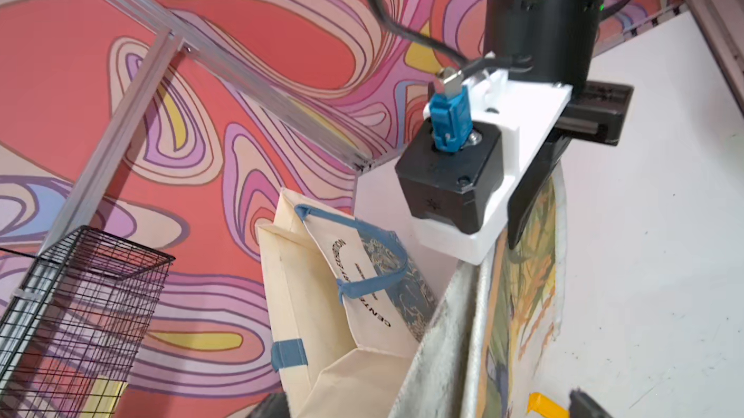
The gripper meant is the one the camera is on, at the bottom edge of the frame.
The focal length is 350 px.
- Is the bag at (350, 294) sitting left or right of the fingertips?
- left
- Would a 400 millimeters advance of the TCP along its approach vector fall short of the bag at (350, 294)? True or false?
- false
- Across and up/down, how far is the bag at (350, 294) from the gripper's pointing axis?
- left: 82 millimeters and down: 164 millimeters
